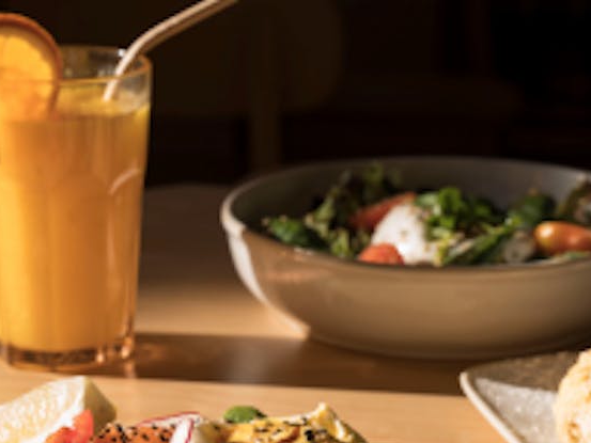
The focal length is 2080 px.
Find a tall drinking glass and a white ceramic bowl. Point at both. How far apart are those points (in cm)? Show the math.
Tall drinking glass: at (64, 212), depth: about 91.1 cm
White ceramic bowl: at (435, 290), depth: about 90.1 cm
Difference in the image plane: about 16.5 cm
Depth difference = 91.1 - 90.1 = 1.0 cm
Total distance = sqrt(difference in the image plane^2 + depth difference^2) = sqrt(16.5^2 + 1.0^2) = 16.5 cm
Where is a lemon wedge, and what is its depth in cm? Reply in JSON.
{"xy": [11, 425], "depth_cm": 77.7}
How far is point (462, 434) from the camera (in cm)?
84.9
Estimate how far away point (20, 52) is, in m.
0.886
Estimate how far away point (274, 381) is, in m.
0.914
